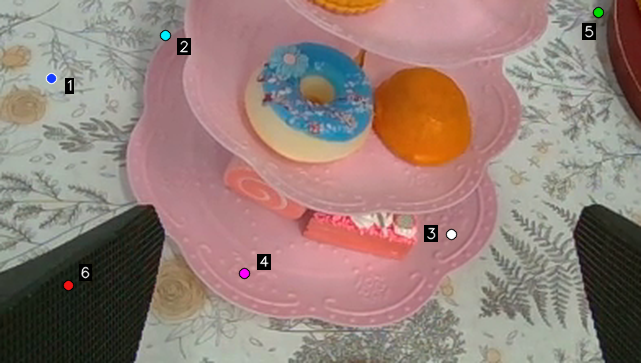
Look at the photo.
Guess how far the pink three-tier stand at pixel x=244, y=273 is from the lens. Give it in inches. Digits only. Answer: 17.7
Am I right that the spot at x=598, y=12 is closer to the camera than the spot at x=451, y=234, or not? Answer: No
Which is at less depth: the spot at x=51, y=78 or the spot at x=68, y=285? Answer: spot at x=68, y=285
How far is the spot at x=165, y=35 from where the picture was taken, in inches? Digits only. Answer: 20.7
